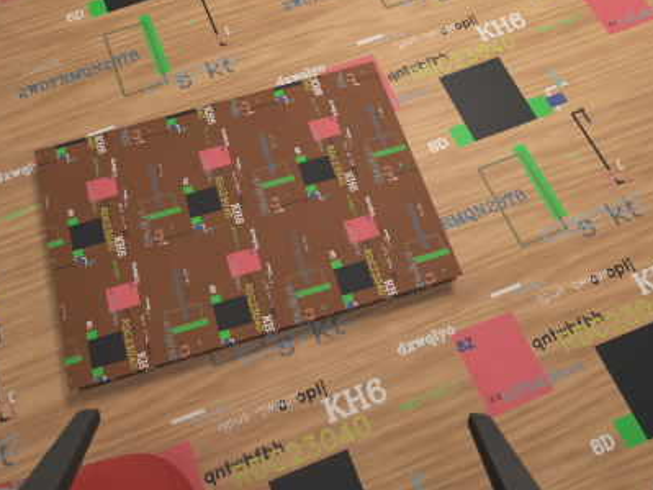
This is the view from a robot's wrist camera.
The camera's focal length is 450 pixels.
| distance from camera to the surface at (x=17, y=462) | 21.8 cm |
| the book at pixel (x=234, y=223) or the surface at (x=568, y=74) nearer camera | the book at pixel (x=234, y=223) |
| farther object (the surface at (x=233, y=48) | the surface at (x=508, y=303)) | the surface at (x=233, y=48) |
| distance camera to the surface at (x=616, y=326) | 25.9 cm |
| viewer distance to the surface at (x=274, y=261) | 25.3 cm |
| camera-to-surface at (x=256, y=135) distance | 28.2 cm |
